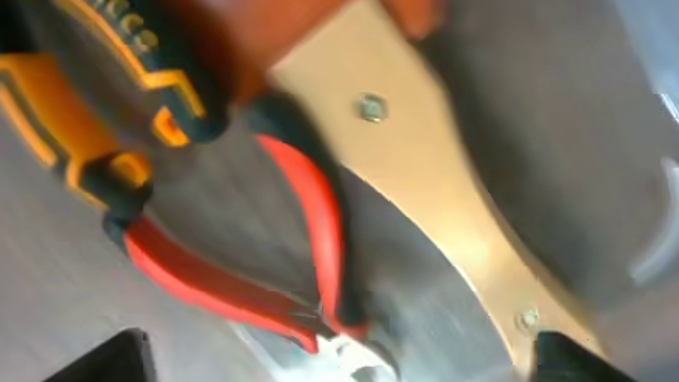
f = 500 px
Q: Suppose you drive the end effector forward by 2 centimeters. Would you still come up short of the orange-and-black tool handle at [113, 22]? (yes/no)
A: yes
Q: Work out where to send the fingers, relative to themselves, to reach the wooden-handled brush at [441, 207].
A: right by 2.9 centimeters, up by 0.5 centimeters and forward by 5.0 centimeters
Q: How should the TCP move vertically in its camera image, up or down, to point straight at the orange-and-black tool handle at [113, 22]?
A: up
Q: Which direction, left or right, aligns the end effector with the orange-and-black tool handle at [113, 22]?
A: left
